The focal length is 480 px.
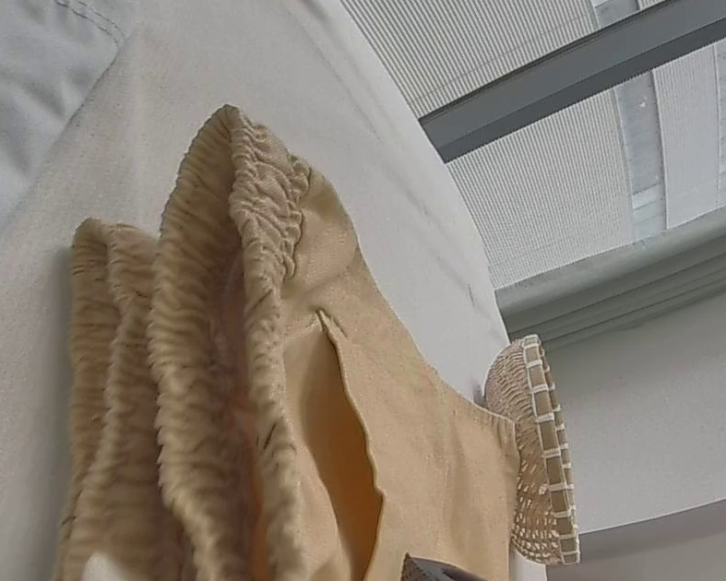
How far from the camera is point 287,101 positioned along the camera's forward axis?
0.327m

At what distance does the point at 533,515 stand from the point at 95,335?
50.0 cm

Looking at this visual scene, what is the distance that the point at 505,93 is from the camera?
56.42 inches

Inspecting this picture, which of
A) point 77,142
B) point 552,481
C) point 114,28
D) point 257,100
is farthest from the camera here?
point 552,481

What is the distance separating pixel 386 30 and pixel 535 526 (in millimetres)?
1208

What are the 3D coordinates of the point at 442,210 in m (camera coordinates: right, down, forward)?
(0.139, -0.136, 0.864)

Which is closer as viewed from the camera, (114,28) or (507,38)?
(114,28)

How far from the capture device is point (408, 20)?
1251 mm

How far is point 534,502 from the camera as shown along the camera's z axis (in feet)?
1.560

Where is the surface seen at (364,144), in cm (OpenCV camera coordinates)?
(0.6, -14.3, 48.2)

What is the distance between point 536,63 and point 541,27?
111mm

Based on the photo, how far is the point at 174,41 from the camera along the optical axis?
21.4 centimetres

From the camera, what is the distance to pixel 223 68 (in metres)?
0.254

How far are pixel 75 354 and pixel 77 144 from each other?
0.074 meters

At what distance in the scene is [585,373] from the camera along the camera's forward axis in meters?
1.991

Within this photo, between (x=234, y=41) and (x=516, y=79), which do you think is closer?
(x=234, y=41)

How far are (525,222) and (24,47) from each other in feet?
5.781

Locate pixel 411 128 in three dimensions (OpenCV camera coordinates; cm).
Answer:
(11.0, -32.4, 99.5)

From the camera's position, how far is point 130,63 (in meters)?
0.170

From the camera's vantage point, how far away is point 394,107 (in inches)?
35.05

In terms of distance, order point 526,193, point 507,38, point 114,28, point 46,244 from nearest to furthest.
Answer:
point 46,244, point 114,28, point 507,38, point 526,193

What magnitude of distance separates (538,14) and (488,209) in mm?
624

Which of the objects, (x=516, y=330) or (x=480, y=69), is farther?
(x=516, y=330)
